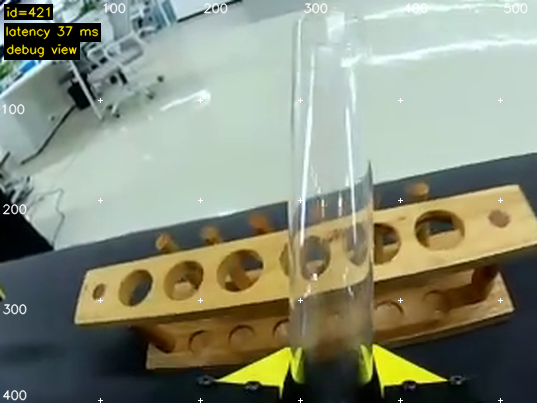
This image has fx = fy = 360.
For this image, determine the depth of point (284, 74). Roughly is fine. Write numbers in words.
two hundred thirty-two centimetres
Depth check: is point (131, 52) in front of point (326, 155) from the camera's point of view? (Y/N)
N
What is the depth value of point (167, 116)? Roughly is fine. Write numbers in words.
two hundred forty-one centimetres
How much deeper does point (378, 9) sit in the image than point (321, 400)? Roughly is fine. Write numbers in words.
two hundred seventy-one centimetres
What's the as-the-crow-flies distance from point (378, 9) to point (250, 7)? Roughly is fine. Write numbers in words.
one hundred twenty-nine centimetres
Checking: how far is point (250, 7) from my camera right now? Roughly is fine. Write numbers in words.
three hundred twenty-eight centimetres
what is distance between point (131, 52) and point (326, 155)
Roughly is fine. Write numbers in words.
three hundred six centimetres
